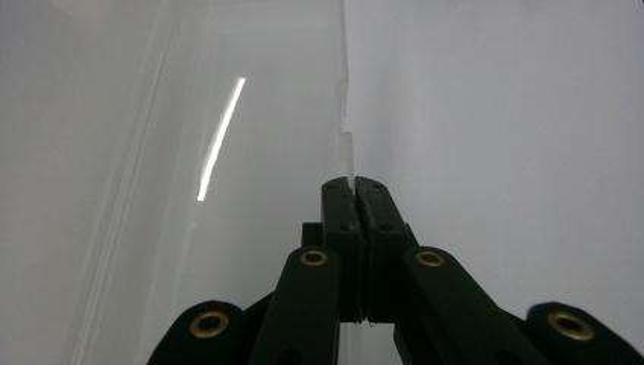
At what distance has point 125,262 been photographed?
0.509 ft

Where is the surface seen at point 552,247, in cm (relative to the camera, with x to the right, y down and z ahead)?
(9.2, 2.6, 13.0)

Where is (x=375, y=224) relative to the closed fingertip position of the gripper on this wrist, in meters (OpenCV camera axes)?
(0.003, 0.002, -0.035)

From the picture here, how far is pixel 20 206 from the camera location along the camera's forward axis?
17.8 cm

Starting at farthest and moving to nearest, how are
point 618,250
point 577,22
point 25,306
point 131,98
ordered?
1. point 131,98
2. point 577,22
3. point 25,306
4. point 618,250

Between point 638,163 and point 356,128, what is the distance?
0.12 meters

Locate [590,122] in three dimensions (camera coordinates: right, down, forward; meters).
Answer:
(0.123, -0.028, 0.150)

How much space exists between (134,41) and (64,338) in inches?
7.29

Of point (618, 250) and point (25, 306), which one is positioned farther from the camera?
point (25, 306)

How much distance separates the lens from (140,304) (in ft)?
0.46

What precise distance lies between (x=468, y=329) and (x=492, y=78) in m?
0.15

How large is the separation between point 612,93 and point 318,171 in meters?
0.14

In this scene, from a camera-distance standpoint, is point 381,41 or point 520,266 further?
point 381,41

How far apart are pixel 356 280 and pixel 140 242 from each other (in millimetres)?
127

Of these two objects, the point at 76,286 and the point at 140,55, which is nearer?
the point at 76,286

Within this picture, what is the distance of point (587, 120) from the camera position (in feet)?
0.49

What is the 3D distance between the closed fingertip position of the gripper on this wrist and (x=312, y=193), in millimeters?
44

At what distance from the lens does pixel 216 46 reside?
0.21 m

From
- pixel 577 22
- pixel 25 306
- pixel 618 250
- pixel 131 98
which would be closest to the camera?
pixel 618 250

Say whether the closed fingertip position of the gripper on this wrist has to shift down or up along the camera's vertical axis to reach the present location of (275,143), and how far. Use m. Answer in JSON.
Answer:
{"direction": "up", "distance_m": 0.028}

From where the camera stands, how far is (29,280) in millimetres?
158

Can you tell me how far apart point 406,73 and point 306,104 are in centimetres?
5.6

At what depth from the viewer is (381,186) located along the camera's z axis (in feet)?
0.33

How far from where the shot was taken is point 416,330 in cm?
6.8

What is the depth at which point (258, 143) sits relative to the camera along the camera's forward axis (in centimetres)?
17.4

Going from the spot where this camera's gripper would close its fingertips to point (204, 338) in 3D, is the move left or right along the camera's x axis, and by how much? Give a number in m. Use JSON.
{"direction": "left", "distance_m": 0.029}

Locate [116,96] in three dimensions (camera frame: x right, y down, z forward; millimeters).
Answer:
(-130, -54, 206)
